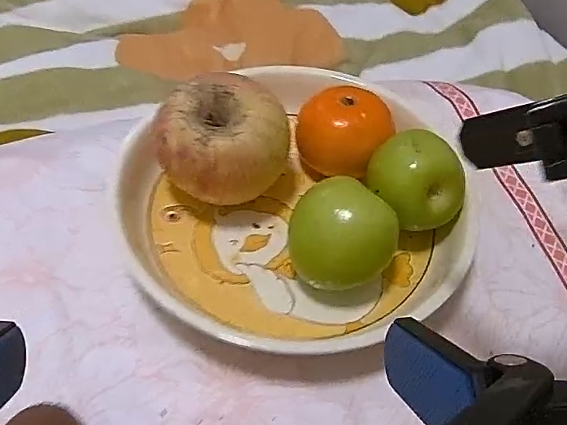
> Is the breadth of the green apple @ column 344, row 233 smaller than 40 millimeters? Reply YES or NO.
NO.
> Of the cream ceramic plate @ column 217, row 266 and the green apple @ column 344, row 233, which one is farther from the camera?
The cream ceramic plate.
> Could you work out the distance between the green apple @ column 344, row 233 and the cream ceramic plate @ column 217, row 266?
~7.6 centimeters.
